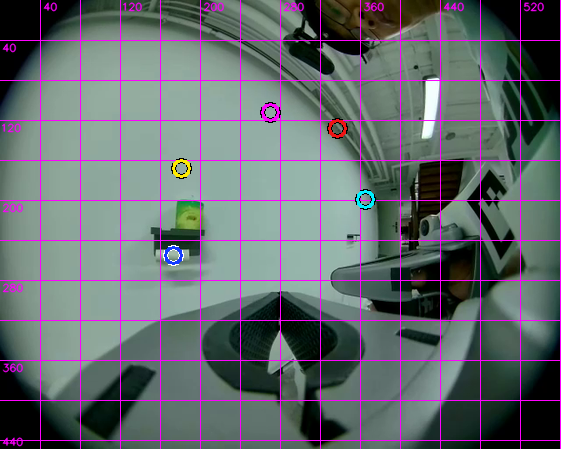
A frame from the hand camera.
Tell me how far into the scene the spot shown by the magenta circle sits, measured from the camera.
Roughly 72.2 centimeters from the viewpoint.
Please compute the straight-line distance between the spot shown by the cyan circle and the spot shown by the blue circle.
About 261.5 centimeters, straight-line.
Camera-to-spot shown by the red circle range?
Somewhere near 153.8 centimeters.
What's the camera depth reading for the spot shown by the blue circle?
Close to 33.0 centimeters.
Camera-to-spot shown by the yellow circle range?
The camera is 41.6 centimeters from the spot shown by the yellow circle.
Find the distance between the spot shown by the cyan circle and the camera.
The depth is 211.8 centimeters.
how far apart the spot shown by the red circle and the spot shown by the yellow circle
Close to 199.0 centimeters.
